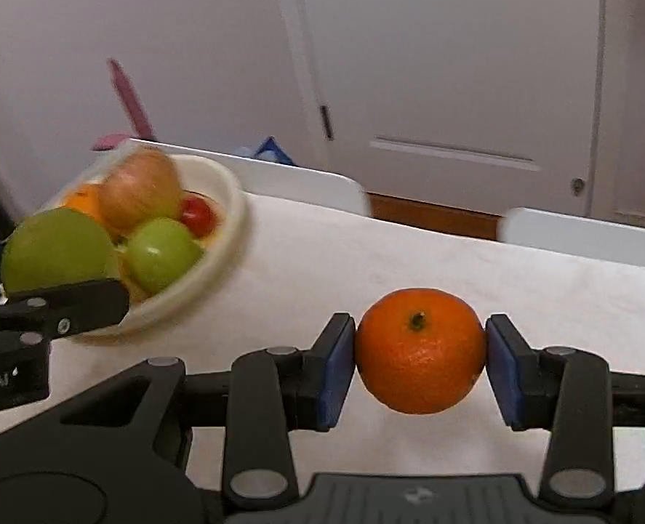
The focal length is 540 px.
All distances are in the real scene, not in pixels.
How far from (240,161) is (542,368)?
14.70 inches

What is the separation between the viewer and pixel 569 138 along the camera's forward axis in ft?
3.852

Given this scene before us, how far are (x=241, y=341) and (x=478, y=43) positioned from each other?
103.2 cm

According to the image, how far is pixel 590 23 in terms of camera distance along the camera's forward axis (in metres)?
0.951

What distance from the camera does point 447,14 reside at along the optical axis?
3.671 feet

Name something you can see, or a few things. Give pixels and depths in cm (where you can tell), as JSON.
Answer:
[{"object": "bowl", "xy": [223, 224]}, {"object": "green fruit", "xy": [56, 253], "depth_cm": 18.7}]

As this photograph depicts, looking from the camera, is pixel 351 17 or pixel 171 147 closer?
pixel 171 147

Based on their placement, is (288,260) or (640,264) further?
(288,260)

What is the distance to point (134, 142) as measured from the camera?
51.5 centimetres

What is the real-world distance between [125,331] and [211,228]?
11.3 cm

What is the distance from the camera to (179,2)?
105.1cm

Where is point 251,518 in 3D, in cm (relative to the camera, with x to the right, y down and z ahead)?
(-0.9, 2.9, 5.6)

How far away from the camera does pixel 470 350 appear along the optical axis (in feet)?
0.413

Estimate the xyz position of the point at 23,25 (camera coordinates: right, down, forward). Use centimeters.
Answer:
(-53.4, -37.7, 76.8)

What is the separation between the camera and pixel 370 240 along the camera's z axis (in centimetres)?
38.8

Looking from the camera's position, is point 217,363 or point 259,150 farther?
point 259,150

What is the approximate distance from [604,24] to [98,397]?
1166 millimetres

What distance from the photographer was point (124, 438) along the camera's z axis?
7.0 centimetres
